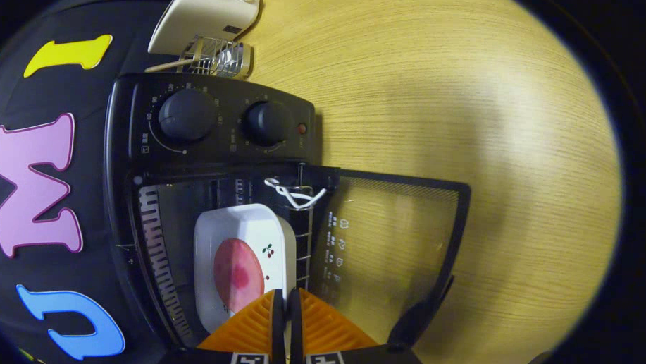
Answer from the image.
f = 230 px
In this picture, how far from the camera is pixel (428, 152) in mm? Number only. Answer: 160
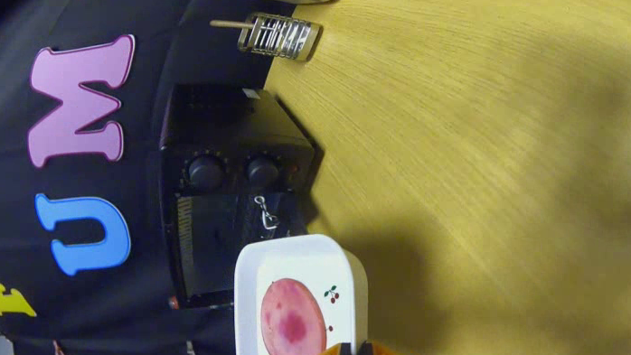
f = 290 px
In this picture, how far from the camera is pixel (165, 93) in mm? Number only. Answer: 610
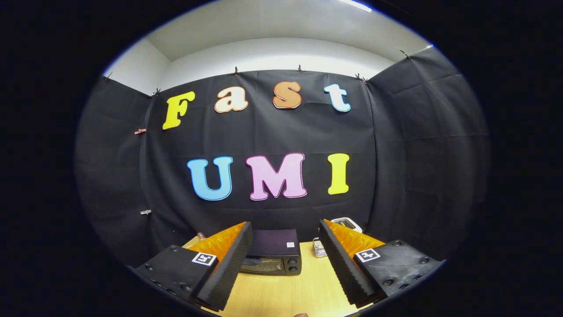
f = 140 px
In this picture, how far from the camera is pixel (372, 74) in mm? Number only. Answer: 1011
